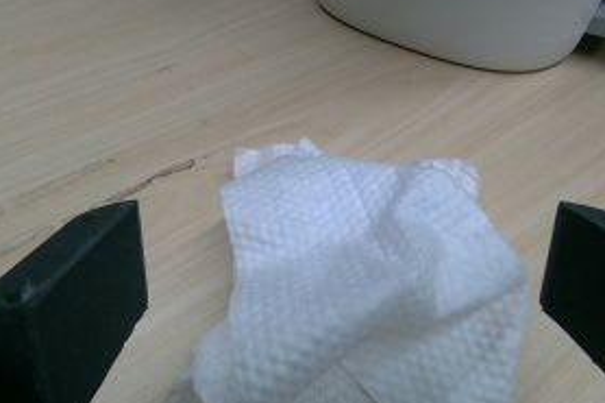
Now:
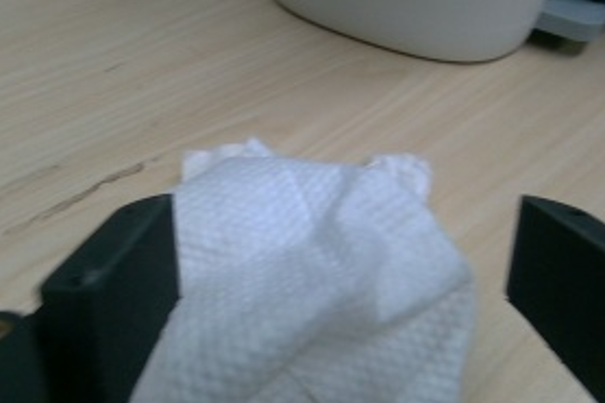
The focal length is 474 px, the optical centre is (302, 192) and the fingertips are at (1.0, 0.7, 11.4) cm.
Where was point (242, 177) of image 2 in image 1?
[298, 174]
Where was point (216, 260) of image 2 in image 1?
[273, 252]
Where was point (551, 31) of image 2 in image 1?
[604, 35]
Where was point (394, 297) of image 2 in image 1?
[451, 294]
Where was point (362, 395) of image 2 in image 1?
[414, 391]
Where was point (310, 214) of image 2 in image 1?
[366, 211]
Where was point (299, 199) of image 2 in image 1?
[354, 196]
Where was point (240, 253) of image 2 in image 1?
[297, 246]
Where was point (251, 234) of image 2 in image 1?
[308, 228]
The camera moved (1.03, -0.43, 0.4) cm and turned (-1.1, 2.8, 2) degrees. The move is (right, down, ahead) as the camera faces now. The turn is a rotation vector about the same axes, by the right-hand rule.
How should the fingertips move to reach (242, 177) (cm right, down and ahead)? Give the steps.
Same point in image 1: (298, 174)
Lens distortion: small
Corrected for the turn = (298, 174) rotated by (1.1, -2.8, -2) degrees = (274, 165)
Parallax in x = 274 - 242 = 32 px
Pixels from centre = 274 - 302 = -28 px
Depth = (focal length * move right - pixels from centre * move ahead) / parallax = (474 * 1.03 - (-28) * 0.4) / 32 = (488.22 - (-11.2)) / 32 = 499.42 / 32 = 15.6 cm
Right of the camera = (x - centre x) * depth / focal length = (242 - 302) * 15.6 / 474 = -2.0 cm
Down from the camera = (y - centre y) * depth / focal length = (177 - 192) * 15.6 / 474 = -0.5 cm
From the fingertips = (right, down, depth) - fingertips = (-2.0, -0.5, 15.6) - (1.0, 0.7, 11.4) = (-3.0, -1.2, 4.2) cm
Between the fingers? no
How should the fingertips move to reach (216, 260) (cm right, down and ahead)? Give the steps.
Same point in image 1: (273, 252)
Lens distortion: small
Corrected for the turn = (273, 252) rotated by (1.1, -2.8, -2) degrees = (252, 244)
Parallax in x = 252 - 216 = 36 px
Pixels from centre = 252 - 302 = -50 px
Depth = (focal length * move right - pixels from centre * move ahead) / parallax = (474 * 1.03 - (-50) * 0.4) / 36 = (488.22 - (-20)) / 36 = 508.22 / 36 = 14.1 cm
Right of the camera = (x - centre x) * depth / focal length = (216 - 302) * 14.1 / 474 = -2.6 cm
Down from the camera = (y - centre y) * depth / focal length = (260 - 192) * 14.1 / 474 = 2.0 cm
From the fingertips = (right, down, depth) - fingertips = (-2.6, 2.0, 14.1) - (1.0, 0.7, 11.4) = (-3.6, 1.3, 2.7) cm
Between the fingers? no
